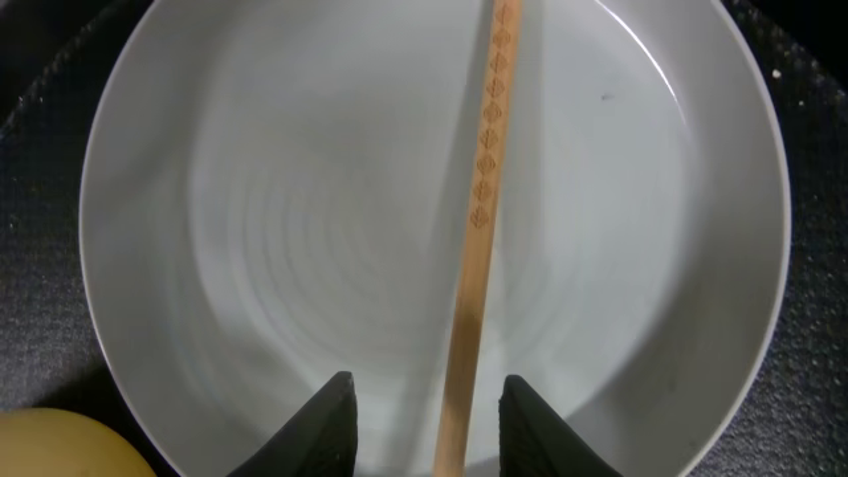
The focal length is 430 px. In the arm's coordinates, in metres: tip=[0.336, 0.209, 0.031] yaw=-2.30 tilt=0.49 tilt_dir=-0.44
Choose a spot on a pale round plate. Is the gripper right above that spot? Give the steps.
Pale round plate: pixel (281, 158)
Going straight down, the gripper lands at: (438, 356)
Gap right in the image ≈ -0.052 m
Gap up in the image ≈ 0.062 m
Image right, in the arm's axes = (cos(yaw), sin(yaw)) = (cos(-2.30), sin(-2.30)) = (-0.666, -0.746)
Image up, in the arm's axes = (-sin(yaw), cos(yaw)) = (0.746, -0.666)
Move = gap right × image right + gap up × image up = -0.052 × (-0.666, -0.746) + 0.062 × (0.746, -0.666) = (0.081, -0.003) m
New position = tip + move = (0.336, 0.209) + (0.081, -0.003) = (0.417, 0.206) m
Distance to move = √(0.081² + (-0.003)²) = 0.081 m
Lined up (within 0.02 m)? 0.081 ≥ 0.02, so no
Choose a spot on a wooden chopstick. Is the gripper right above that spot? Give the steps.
Wooden chopstick: pixel (475, 282)
Going straight down, the gripper lands at: (438, 356)
Gap right in the image ≈ 0.011 m
Gap up in the image ≈ 0.023 m
Image right, in the arm's axes = (cos(yaw), sin(yaw)) = (cos(-2.30), sin(-2.30)) = (-0.666, -0.746)
Image up, in the arm's axes = (-sin(yaw), cos(yaw)) = (0.746, -0.666)
Move = gap right × image right + gap up × image up = 0.011 × (-0.666, -0.746) + 0.023 × (0.746, -0.666) = (0.010, -0.024) m
New position = tip + move = (0.336, 0.209) + (0.010, -0.024) = (0.346, 0.185) m
Distance to move = √(0.010² + (-0.024)²) = 0.026 m
Lined up (within 0.02 m)? 0.026 ≥ 0.02, so no
